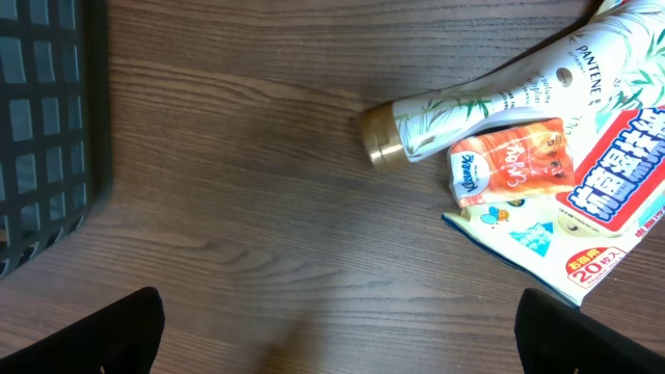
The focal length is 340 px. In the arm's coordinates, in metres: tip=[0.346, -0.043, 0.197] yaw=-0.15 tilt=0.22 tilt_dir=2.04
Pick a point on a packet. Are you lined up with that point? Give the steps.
Packet: pixel (511, 164)
Where the gripper would land: (363, 162)
Gap right in the picture ~ 0.105 m
Gap up in the picture ~ 0.012 m
Picture right, in the arm's axes = (cos(yaw), sin(yaw)) = (cos(-0.15), sin(-0.15)) = (0.989, -0.149)
Picture up, in the arm's axes = (-sin(yaw), cos(yaw)) = (0.149, 0.989)
Move = gap right * picture right + gap up * picture up = 0.105 * (0.989, -0.149) + 0.012 * (0.149, 0.989) = (0.106, -0.004) m
Goal = tip + move = (0.346, -0.043) + (0.106, -0.004) = (0.452, -0.047) m
Length of the move = sqrt(0.106**2 + (-0.004)**2) = 0.106 m
Lined up (within 0.02 m)? 0.106 >= 0.02, so no
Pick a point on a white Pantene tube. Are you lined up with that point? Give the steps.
White Pantene tube: pixel (594, 73)
Where the gripper would land: (363, 162)
Gap right in the picture ~ 0.139 m
Gap up in the picture ~ 0.072 m
Picture right, in the arm's axes = (cos(yaw), sin(yaw)) = (cos(-0.15), sin(-0.15)) = (0.989, -0.149)
Picture up, in the arm's axes = (-sin(yaw), cos(yaw)) = (0.149, 0.989)
Move = gap right * picture right + gap up * picture up = 0.139 * (0.989, -0.149) + 0.072 * (0.149, 0.989) = (0.148, 0.050) m
Goal = tip + move = (0.346, -0.043) + (0.148, 0.050) = (0.494, 0.007) m
Length of the move = sqrt(0.148**2 + 0.050**2) = 0.156 m
Lined up (within 0.02 m)? 0.156 >= 0.02, so no
